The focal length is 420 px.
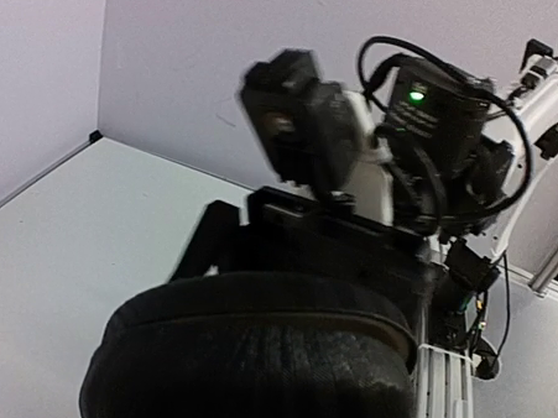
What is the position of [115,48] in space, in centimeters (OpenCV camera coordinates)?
(-33.9, -34.6, 80.7)

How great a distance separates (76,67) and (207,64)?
0.266 meters

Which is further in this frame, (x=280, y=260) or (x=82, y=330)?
(x=82, y=330)

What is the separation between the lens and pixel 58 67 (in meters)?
0.693

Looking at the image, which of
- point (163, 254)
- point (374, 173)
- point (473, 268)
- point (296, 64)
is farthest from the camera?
point (163, 254)

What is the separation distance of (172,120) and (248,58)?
0.220 metres

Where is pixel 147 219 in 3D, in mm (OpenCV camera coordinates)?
(-222, 17, 693)

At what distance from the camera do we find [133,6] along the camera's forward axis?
0.750 metres

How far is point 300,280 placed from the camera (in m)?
0.063

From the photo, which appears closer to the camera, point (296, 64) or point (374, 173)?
point (296, 64)

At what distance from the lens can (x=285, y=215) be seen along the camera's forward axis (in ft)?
0.707

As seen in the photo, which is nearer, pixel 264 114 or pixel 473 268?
pixel 264 114

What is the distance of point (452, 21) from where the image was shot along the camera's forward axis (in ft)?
2.059

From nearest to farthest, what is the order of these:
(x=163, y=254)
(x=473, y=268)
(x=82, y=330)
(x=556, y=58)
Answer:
(x=556, y=58) < (x=82, y=330) < (x=473, y=268) < (x=163, y=254)

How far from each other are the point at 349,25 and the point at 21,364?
2.336 ft

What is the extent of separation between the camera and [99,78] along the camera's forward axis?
2.782 ft

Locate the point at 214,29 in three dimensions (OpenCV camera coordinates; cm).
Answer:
(-11.5, -34.0, 74.1)

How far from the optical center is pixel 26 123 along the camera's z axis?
0.656 metres

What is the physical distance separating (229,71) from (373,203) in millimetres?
662

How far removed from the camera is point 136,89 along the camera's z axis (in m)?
0.845

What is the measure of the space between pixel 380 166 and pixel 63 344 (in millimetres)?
456

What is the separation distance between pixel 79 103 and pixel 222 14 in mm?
354

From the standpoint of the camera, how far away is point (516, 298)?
775mm
